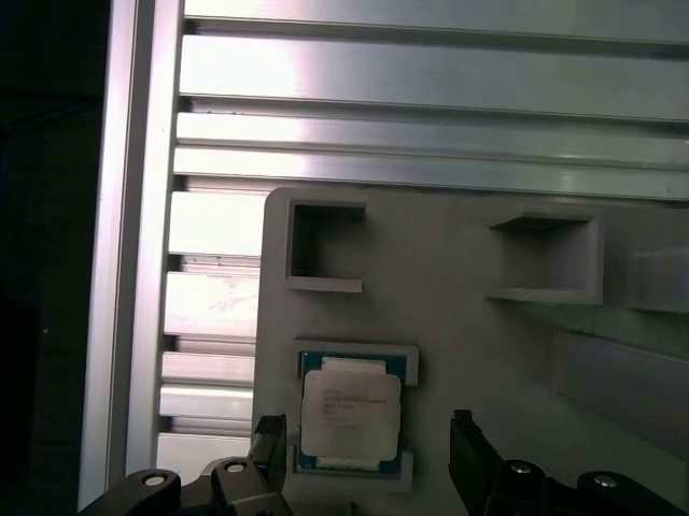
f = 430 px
Question: Which is the more faraway one, the spot at pixel (369, 140) or the spot at pixel (52, 426)?
Answer: The spot at pixel (52, 426).

Question: Please compare the lid seen at (351, 406) and the spot at pixel (545, 492) and say which is nearer to the camera.
Answer: The spot at pixel (545, 492).

Question: how far away is the spot at pixel (480, 251) from the camera in this shot
Give it in inches.
Answer: Approximately 8.0 inches.

